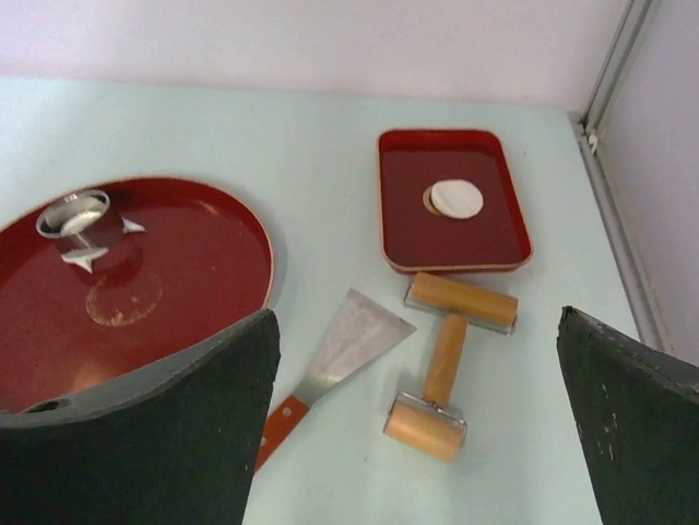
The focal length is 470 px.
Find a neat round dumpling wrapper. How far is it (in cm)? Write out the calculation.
Pixel: (455, 196)
Edge pixels: (431, 199), (483, 199)
Apparent span = 483 - 431 = 52 px
Physical span ≈ 6.3 cm
Depth = focal length × physical span / apparent span = 470 × 6.3 / 52 = 56.9 cm
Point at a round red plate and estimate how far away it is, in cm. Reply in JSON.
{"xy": [57, 325], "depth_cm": 44.4}
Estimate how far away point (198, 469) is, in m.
0.09
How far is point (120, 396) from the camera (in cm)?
7.8
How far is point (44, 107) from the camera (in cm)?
64.5
